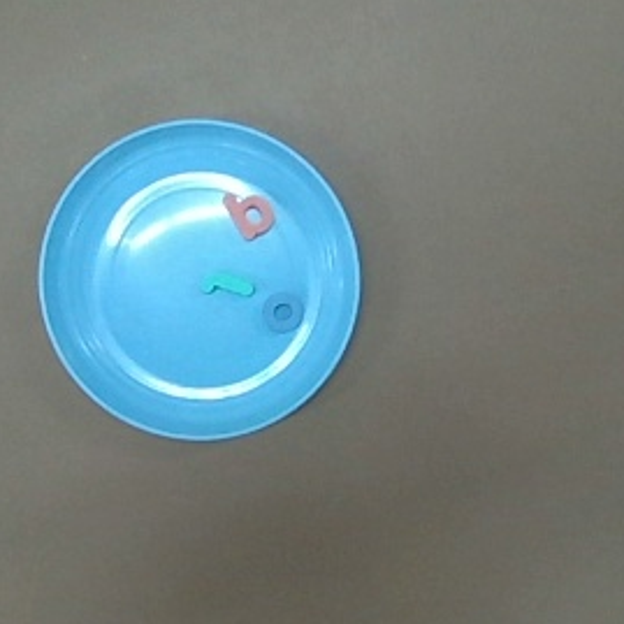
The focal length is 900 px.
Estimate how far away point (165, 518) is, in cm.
59.2
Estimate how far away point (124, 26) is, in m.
0.564
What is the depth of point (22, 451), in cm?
58.7
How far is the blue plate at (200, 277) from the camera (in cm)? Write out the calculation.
Actual span ≈ 19.8 cm
Edges: (199, 121), (199, 439)
Span in the image = 439 - 121 = 318 px
Distance = focal length * actual span / span in the image = 900 * 19.8 / 318 = 56.0 cm
